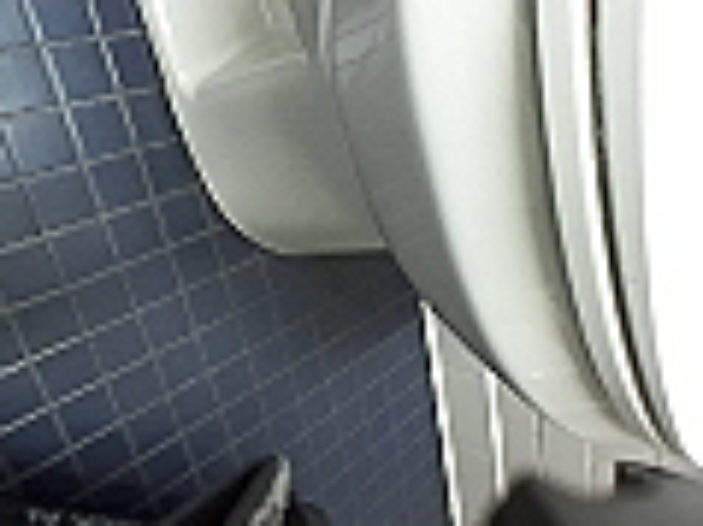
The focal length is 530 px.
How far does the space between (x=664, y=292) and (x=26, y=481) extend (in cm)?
54.6

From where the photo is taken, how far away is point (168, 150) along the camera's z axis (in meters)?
0.541

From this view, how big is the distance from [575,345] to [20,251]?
0.456 metres

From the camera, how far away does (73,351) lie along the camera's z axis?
0.503 meters

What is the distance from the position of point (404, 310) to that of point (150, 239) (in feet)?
1.341

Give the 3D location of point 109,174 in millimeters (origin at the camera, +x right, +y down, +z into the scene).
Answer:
(-232, -85, 506)

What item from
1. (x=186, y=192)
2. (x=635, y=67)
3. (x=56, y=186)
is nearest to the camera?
(x=635, y=67)

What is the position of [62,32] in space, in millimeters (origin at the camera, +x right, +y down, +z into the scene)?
(-256, -204, 468)

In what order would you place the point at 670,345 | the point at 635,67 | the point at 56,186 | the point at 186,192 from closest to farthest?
the point at 635,67 → the point at 670,345 → the point at 56,186 → the point at 186,192

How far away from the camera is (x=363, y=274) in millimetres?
746

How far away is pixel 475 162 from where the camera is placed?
223mm

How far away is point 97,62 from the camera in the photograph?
489 mm

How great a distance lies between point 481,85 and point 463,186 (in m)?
0.043

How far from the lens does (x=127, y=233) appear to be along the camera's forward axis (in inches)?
20.60

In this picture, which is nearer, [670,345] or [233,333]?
[670,345]

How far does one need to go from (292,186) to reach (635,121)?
0.347m

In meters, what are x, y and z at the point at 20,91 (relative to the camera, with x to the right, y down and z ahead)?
(-0.284, -0.147, 0.453)

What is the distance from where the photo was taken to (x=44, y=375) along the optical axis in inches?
19.23

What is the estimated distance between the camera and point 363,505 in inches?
31.79

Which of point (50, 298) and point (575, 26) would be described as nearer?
point (575, 26)

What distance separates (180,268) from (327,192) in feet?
0.654

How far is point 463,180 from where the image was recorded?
9.04 inches

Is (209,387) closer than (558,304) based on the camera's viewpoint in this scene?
No
